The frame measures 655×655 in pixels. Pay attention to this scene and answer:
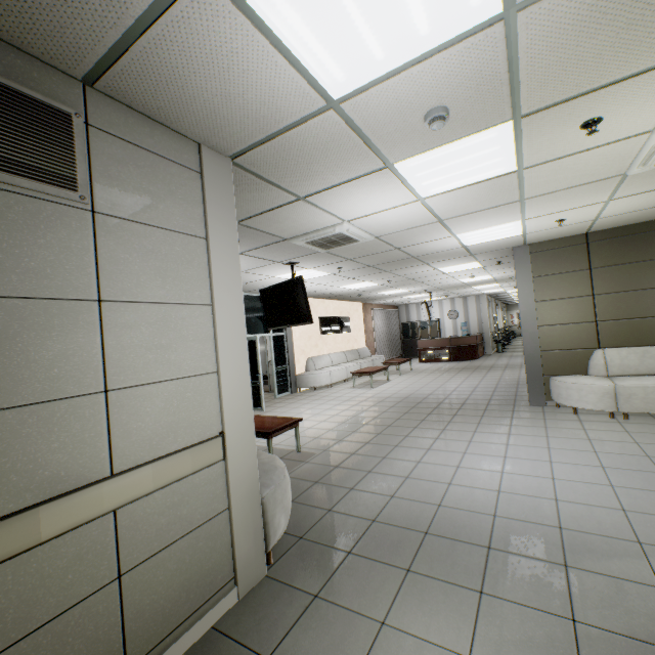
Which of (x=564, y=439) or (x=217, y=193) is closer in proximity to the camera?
(x=217, y=193)

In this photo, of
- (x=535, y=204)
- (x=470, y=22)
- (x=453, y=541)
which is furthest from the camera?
(x=535, y=204)

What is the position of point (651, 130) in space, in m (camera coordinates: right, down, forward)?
(2.78, -1.69, 2.81)

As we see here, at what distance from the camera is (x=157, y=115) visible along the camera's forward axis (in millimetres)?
2064

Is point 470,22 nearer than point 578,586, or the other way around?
point 470,22

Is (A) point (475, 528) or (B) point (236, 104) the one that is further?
(A) point (475, 528)

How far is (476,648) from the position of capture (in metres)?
1.82

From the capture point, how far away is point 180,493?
2.05 metres

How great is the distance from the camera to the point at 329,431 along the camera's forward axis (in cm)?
622

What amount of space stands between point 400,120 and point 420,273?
7068mm

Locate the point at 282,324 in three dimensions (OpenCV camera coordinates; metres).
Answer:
(-0.87, -0.05, 6.41)

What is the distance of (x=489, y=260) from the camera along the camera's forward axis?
807 centimetres

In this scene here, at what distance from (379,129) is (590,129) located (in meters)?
1.79

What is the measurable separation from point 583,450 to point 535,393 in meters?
2.53

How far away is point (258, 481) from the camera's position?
2574 mm

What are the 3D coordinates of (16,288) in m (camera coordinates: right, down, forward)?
(-1.41, -0.18, 1.48)

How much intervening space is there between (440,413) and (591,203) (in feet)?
14.2

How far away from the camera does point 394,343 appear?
62.9ft

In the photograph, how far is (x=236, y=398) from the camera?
247cm

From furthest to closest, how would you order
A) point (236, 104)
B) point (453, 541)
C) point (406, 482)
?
point (406, 482) → point (453, 541) → point (236, 104)

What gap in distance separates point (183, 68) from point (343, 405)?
751 cm

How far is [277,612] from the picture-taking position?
2.18 meters

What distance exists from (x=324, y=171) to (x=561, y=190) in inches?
119
